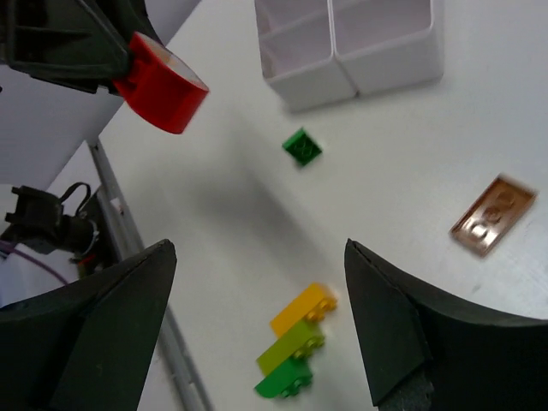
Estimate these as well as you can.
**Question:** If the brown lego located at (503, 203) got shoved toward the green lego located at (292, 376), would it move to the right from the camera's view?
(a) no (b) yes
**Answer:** a

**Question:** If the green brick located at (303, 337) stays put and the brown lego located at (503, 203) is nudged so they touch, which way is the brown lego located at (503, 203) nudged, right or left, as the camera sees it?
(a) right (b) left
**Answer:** b

